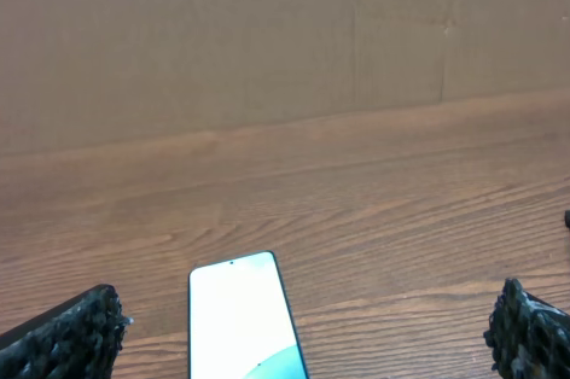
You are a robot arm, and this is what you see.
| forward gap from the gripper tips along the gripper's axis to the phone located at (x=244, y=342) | 11.9 centimetres |
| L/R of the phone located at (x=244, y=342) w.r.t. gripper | left |
